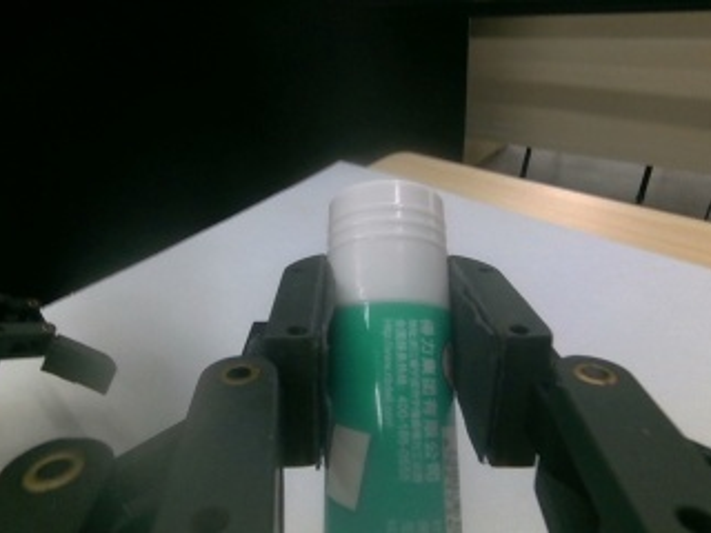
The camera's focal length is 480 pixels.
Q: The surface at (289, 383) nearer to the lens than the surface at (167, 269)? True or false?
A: true
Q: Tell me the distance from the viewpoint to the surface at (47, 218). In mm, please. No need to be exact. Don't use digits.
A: seven hundred sixty-eight millimetres
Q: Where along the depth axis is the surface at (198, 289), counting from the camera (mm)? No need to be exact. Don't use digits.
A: four hundred fifteen millimetres
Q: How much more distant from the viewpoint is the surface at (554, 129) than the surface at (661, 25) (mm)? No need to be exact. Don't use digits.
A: three hundred twenty-five millimetres
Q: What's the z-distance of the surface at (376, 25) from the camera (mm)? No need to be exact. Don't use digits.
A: one thousand fifty-five millimetres
